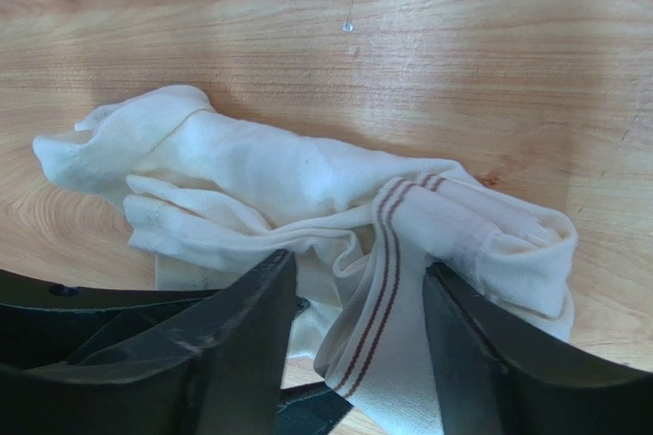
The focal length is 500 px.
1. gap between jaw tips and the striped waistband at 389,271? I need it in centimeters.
The Euclidean distance from the gripper fingertips to the striped waistband at 389,271 is 1.4 cm.
